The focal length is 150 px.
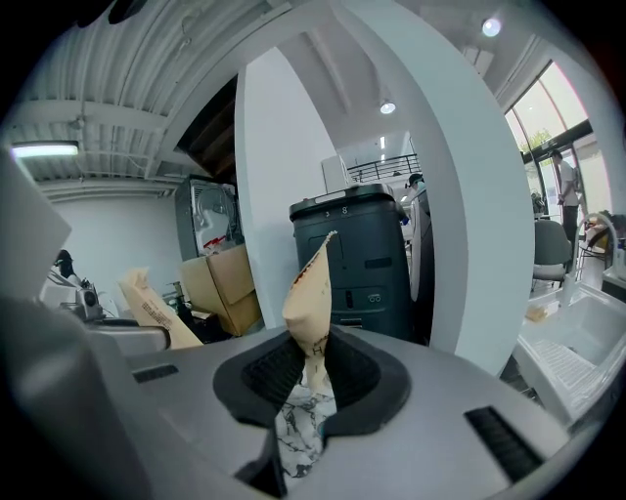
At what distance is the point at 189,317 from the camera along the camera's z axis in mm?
568

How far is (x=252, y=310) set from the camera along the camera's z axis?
0.788 metres

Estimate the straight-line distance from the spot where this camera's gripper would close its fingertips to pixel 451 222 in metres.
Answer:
0.389

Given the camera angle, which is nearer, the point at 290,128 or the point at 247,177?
the point at 247,177

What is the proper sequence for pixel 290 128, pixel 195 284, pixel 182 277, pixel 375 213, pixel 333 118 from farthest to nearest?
pixel 333 118
pixel 290 128
pixel 182 277
pixel 195 284
pixel 375 213

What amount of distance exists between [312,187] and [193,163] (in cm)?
182.8

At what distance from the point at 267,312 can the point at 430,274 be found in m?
0.959

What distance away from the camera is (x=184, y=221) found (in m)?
1.203

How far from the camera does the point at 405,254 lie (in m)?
0.610

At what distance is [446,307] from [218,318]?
98.4 centimetres

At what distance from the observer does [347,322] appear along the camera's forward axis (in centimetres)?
66.7

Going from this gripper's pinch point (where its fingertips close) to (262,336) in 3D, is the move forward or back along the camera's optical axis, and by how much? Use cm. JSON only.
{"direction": "back", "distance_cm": 2.4}

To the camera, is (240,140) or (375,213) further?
(240,140)

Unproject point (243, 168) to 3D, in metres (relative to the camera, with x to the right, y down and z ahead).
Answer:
(-0.397, -0.451, 0.703)

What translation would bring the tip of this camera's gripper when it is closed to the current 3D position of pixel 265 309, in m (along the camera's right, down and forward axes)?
(-0.275, 0.281, 0.674)

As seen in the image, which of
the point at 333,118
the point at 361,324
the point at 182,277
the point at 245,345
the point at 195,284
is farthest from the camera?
the point at 333,118

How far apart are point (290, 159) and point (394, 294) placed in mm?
1221

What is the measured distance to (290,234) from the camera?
1.008 meters

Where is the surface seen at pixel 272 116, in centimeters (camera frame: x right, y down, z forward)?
(-34.1, -106.6, 91.1)

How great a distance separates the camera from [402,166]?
14.530ft

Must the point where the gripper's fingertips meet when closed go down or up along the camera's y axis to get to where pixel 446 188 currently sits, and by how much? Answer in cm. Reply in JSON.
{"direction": "up", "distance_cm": 19.6}

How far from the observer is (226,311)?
0.655 metres

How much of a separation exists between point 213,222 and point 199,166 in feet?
3.892

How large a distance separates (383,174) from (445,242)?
559.6 centimetres

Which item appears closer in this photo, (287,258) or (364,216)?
(364,216)

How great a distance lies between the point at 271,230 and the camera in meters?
0.841

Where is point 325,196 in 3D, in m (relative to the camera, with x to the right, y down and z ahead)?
(0.040, -0.216, 0.574)
